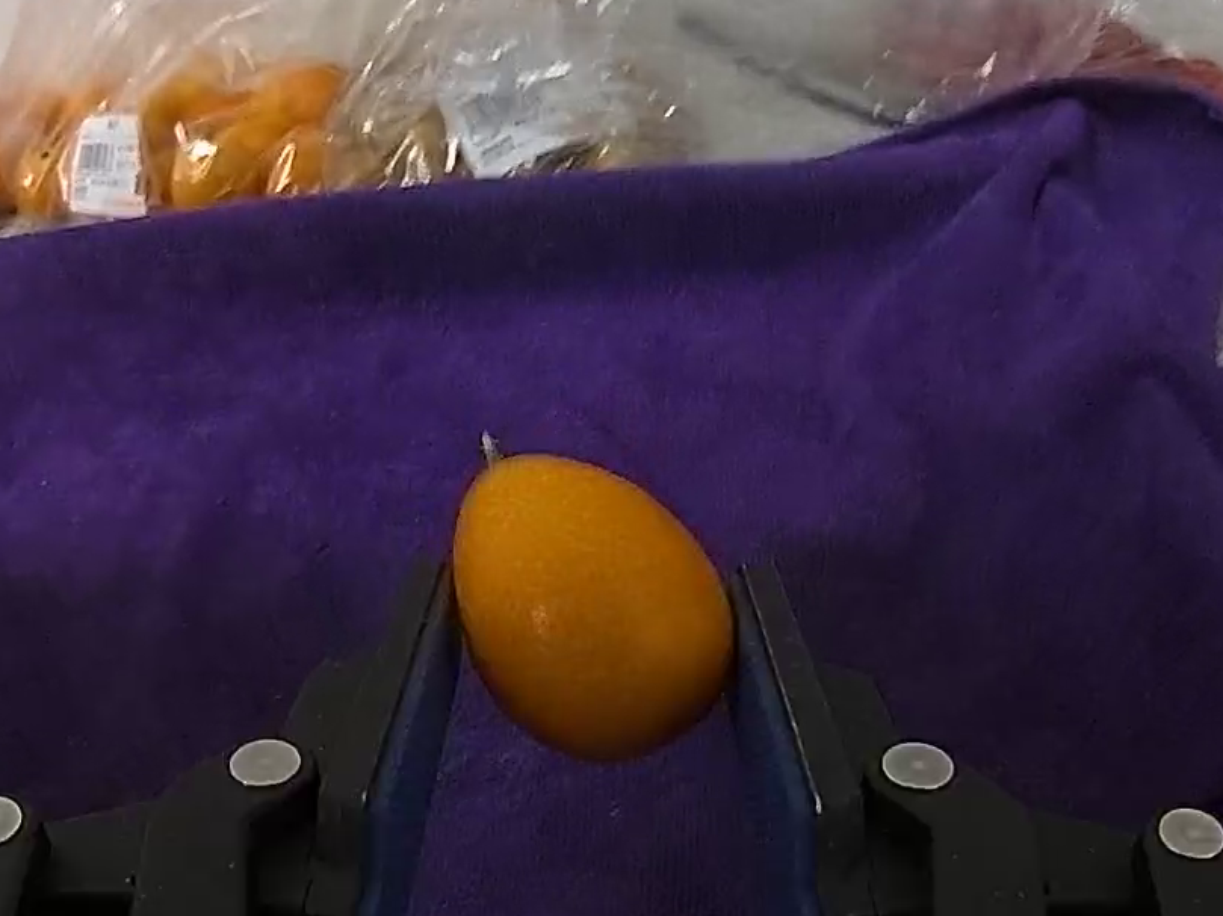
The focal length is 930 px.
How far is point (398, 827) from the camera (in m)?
0.076
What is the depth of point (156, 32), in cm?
30.1
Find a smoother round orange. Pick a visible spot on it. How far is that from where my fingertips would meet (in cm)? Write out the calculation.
Where the fingertips would meet: at (596, 609), depth ≈ 12.9 cm
Smoother round orange: at (593, 608), depth ≈ 10.0 cm
Forward = object depth - fingertip depth = 10.0 - 12.9 = -2.9 cm
Right of the fingertips ≈ -0.1 cm
Down from the fingertips ≈ -0.8 cm
Straight-line distance = √(forward² + right² + down²) = √((-2.9)² + (-0.1)² + (-0.8)²) = 3.0 cm
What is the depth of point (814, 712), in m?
0.085
